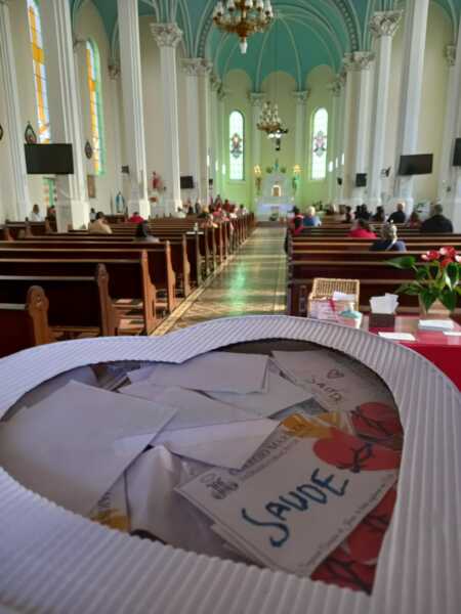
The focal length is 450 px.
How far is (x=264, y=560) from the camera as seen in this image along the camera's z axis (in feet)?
1.64

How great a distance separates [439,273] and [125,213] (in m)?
16.0

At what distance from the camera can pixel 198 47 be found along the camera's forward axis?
1770 cm

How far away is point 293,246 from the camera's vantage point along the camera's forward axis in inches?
235

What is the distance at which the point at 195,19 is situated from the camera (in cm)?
1731

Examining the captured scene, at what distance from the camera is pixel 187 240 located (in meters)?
7.35

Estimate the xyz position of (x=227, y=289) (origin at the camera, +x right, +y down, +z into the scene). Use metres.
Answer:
(-0.04, -0.29, 7.36)

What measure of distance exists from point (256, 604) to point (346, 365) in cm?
68

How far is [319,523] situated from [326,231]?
859 cm

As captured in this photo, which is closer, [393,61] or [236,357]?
[236,357]

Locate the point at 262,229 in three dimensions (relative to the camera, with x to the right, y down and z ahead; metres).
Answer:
(1.58, -3.78, 22.23)

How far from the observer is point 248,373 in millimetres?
970

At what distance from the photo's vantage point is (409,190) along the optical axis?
1134 cm

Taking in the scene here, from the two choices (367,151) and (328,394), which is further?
(367,151)

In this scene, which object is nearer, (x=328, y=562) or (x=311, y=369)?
(x=328, y=562)

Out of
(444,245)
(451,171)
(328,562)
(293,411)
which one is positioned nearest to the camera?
(328,562)

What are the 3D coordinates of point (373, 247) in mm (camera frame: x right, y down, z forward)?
(1615, -677, 5137)

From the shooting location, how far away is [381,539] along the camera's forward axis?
20.4 inches

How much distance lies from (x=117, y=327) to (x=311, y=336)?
147 inches

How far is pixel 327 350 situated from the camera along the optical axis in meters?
1.11

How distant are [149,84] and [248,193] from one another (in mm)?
9310

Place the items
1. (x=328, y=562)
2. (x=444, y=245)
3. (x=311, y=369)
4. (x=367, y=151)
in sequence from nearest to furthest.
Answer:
(x=328, y=562), (x=311, y=369), (x=444, y=245), (x=367, y=151)

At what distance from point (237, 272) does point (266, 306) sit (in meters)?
2.91
